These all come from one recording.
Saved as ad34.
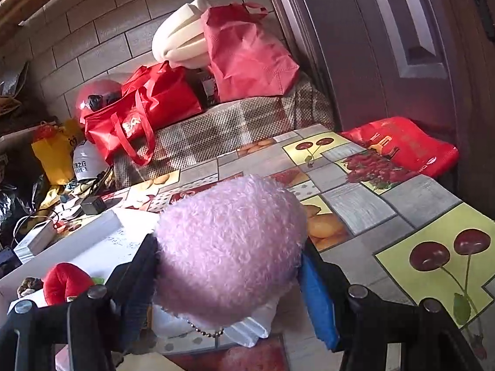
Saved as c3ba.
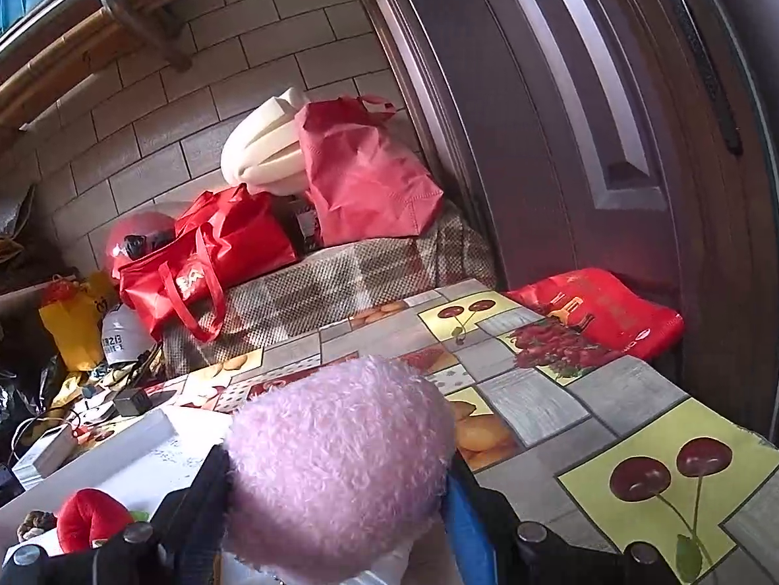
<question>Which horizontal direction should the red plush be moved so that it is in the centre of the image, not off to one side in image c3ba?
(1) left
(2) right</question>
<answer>(2)</answer>
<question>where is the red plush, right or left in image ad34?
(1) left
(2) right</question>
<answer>(1)</answer>
